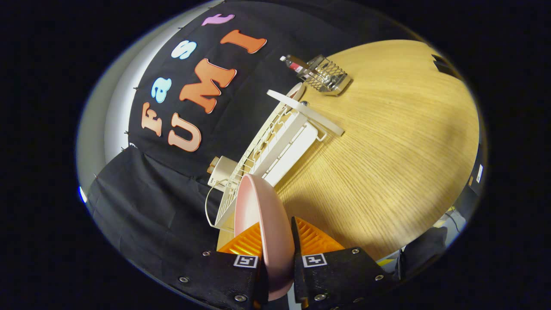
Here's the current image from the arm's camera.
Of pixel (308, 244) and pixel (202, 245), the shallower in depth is pixel (308, 244).
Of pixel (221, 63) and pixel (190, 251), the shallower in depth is pixel (221, 63).
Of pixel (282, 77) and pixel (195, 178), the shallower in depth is pixel (282, 77).
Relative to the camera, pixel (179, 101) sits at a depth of 681 mm.
